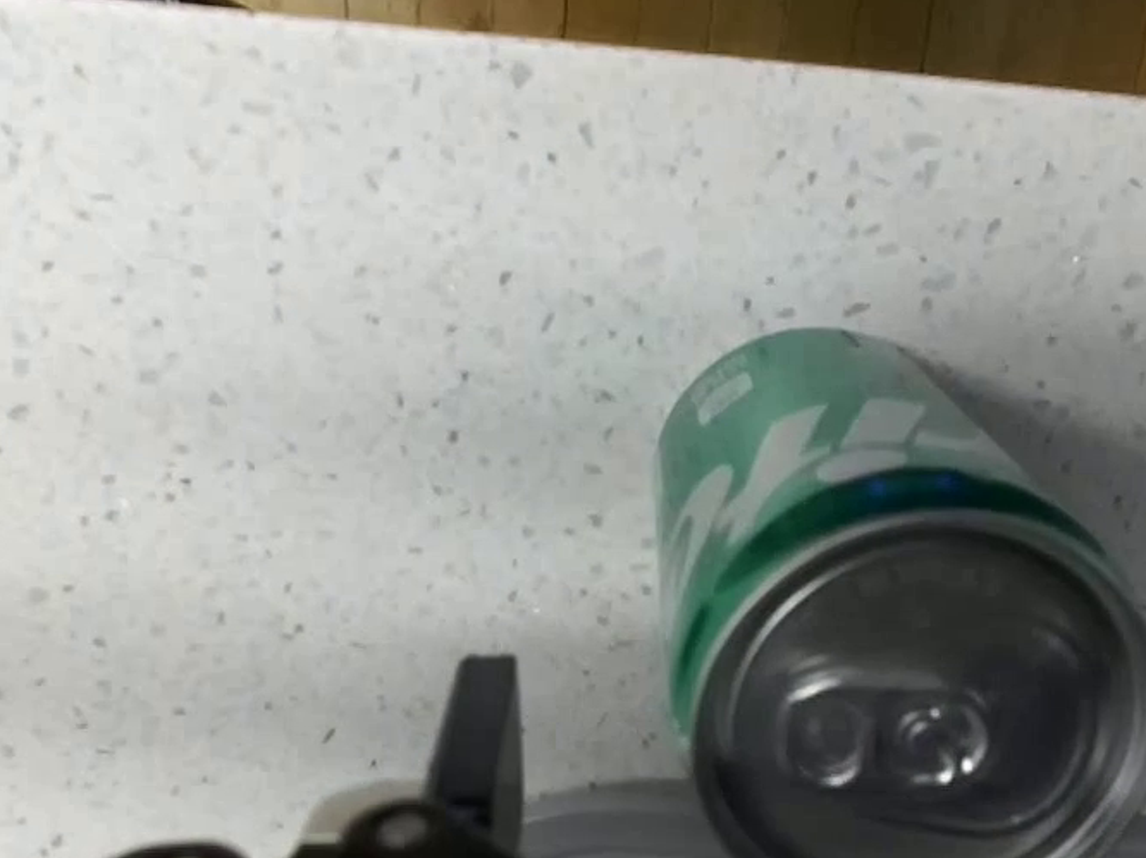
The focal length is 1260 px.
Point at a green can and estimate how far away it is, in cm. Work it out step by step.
Pixel: (921, 688)
Edge pixels: (679, 733), (1080, 526)
Span in the image = sqrt((1080 - 679)^2 + (733 - 526)^2) = 451 px
Actual span ≈ 4.9 cm
Distance from the camera = focal length * actual span / span in the image = 1260 * 4.9 / 451 = 13.7 cm
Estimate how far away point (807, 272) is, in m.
0.23
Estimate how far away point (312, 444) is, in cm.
23.7
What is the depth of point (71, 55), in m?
0.21
